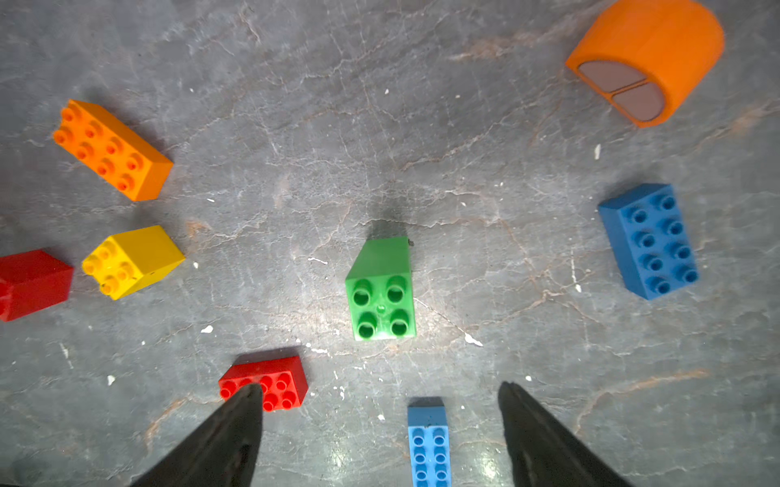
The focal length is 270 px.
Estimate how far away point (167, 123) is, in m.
0.197
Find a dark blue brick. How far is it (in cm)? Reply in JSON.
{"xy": [650, 240], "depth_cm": 17.1}
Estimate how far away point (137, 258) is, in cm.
18.5
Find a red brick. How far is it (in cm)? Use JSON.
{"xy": [270, 383], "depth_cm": 21.8}
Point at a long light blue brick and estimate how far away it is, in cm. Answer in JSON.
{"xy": [427, 447], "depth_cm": 21.8}
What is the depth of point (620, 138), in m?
0.177
